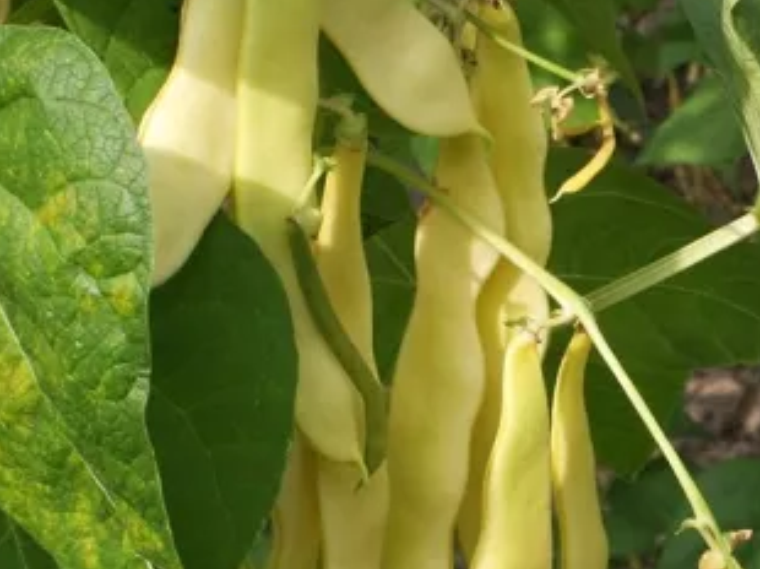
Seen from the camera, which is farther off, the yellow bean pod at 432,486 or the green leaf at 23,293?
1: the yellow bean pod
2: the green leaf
1: the yellow bean pod
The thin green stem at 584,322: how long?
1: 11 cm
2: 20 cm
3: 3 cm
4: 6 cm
1: 11 cm
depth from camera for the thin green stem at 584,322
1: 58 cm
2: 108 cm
1: 58 cm
